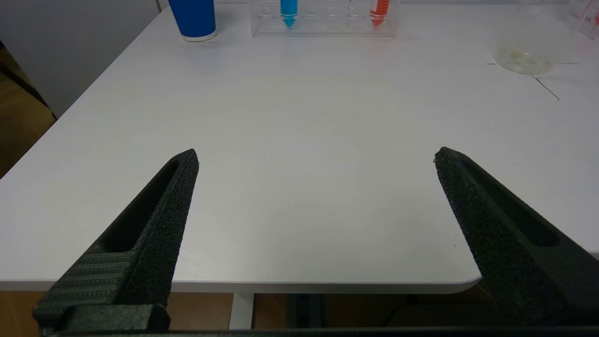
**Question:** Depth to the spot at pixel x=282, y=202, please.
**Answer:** It's 263 millimeters away.

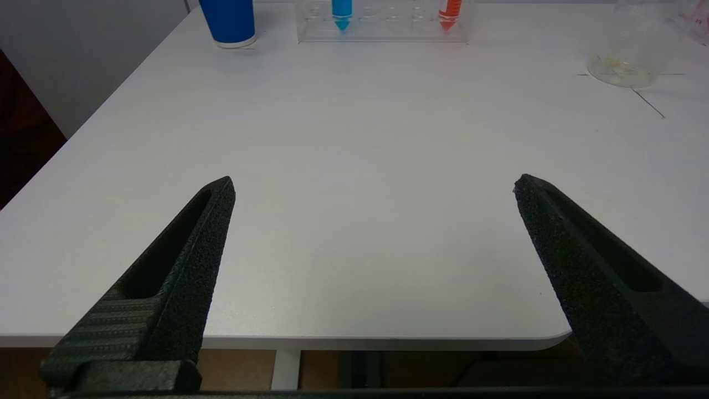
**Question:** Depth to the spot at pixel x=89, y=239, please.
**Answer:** It's 265 millimeters away.

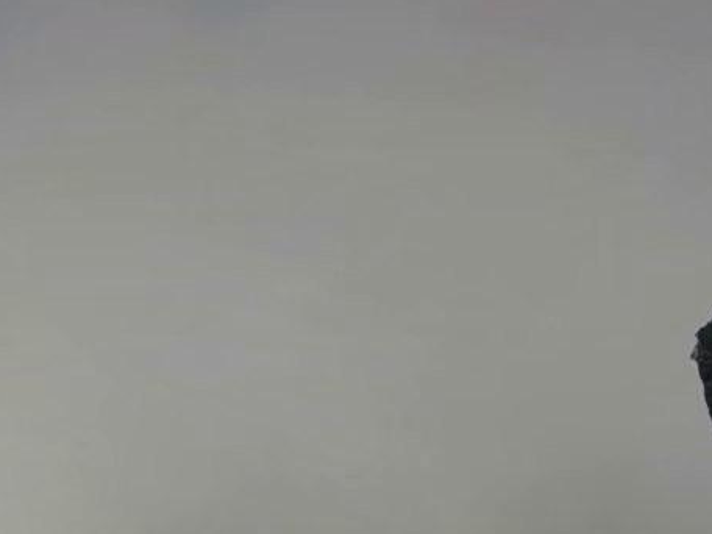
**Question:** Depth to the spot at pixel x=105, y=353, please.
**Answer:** It's 291 millimeters away.

